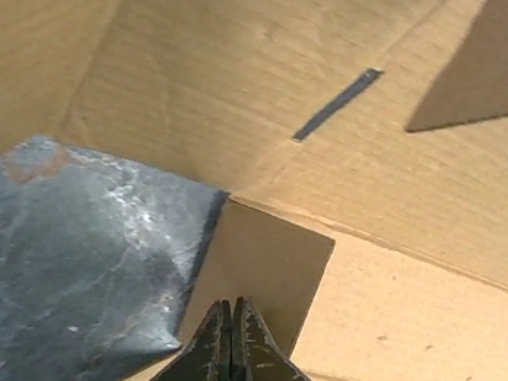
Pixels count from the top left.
Input: Robot, how far are your fingertips from the box located at column 251, row 44? [cm] Just the number.
Output: 6.9
